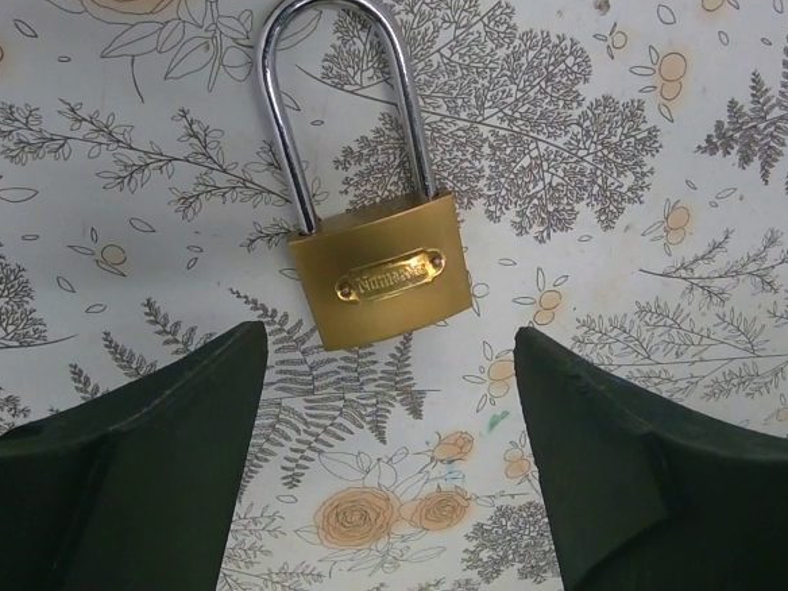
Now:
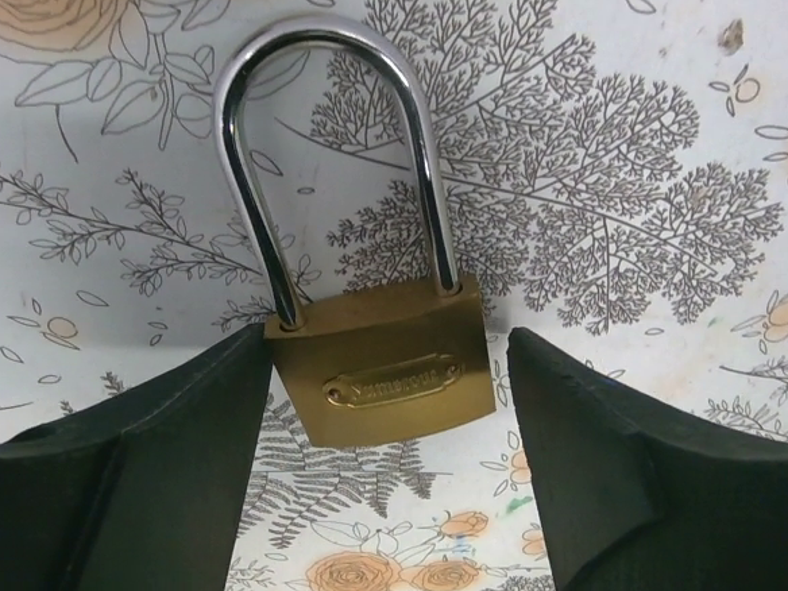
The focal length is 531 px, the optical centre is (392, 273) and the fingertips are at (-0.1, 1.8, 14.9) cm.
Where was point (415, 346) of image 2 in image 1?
[406, 241]
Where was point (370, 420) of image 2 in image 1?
[373, 313]
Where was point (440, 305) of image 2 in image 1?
[423, 205]
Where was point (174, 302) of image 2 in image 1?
[210, 226]
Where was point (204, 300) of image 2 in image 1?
[234, 222]
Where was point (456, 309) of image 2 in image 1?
[436, 207]
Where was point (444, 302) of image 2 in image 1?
[427, 203]
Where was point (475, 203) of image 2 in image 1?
[442, 130]
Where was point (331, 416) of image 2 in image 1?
[341, 312]
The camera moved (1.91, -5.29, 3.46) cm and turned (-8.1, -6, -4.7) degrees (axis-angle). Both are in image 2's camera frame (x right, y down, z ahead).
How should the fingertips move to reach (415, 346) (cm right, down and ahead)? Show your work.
In image 1: (406, 241)
Lens distortion: small
Without the rotation = (406, 241) rotated by (8.1, 6, 4.7) degrees = (469, 168)
Shift in y = 168 - 346 = -178 px
Pixels from centre = 168 - 273 = -105 px
Depth = (focal length * move down - pixels from centre * move ahead) / shift = (531 * (-5.29) - (-105) * 3.46) / (-178) = (-2808.99 - (-363.3)) / (-178) = -2445.69 / (-178) = 13.7 cm
Right of the camera = (x - centre x) * depth / focal length = (415 - 392) * 13.7 / 531 = 0.6 cm
Down from the camera = (y - centre y) * depth / focal length = (346 - 273) * 13.7 / 531 = 1.9 cm
Offset = (right, down, depth) - fingertips = (0.6, 1.9, 13.7) - (-0.1, 1.8, 14.9) = (0.7, 0.1, -1.2) cm
Is that point where the fingertips would close? yes
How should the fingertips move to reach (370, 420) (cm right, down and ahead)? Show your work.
In image 1: (373, 313)
Lens distortion: small
Without the rotation = (373, 313) rotated by (8.1, 6, 4.7) degrees = (429, 238)
Shift in y = 238 - 420 = -182 px
Pixels from centre = 238 - 273 = -35 px
Depth = (focal length * move down - pixels from centre * move ahead) / shift = (531 * (-5.29) - (-35) * 3.46) / (-182) = (-2808.99 - (-121.1)) / (-182) = -2687.89 / (-182) = 14.8 cm
Right of the camera = (x - centre x) * depth / focal length = (370 - 392) * 14.8 / 531 = -0.6 cm
Down from the camera = (y - centre y) * depth / focal length = (420 - 273) * 14.8 / 531 = 4.1 cm
Offset = (right, down, depth) - fingertips = (-0.6, 4.1, 14.8) - (-0.1, 1.8, 14.9) = (-0.5, 2.3, -0.1) cm
Is that point where the fingertips would close? maybe
